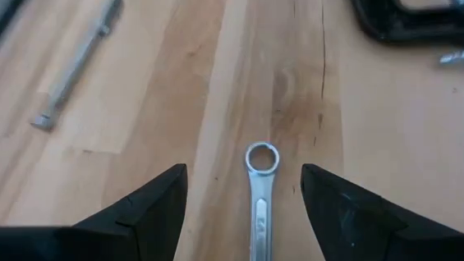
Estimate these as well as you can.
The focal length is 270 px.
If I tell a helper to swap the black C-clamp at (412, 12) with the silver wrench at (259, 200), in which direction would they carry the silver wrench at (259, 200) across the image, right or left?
Right

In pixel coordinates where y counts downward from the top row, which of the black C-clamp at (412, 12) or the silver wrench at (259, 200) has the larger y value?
The silver wrench

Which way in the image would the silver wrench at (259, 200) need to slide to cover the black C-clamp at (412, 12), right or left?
Right

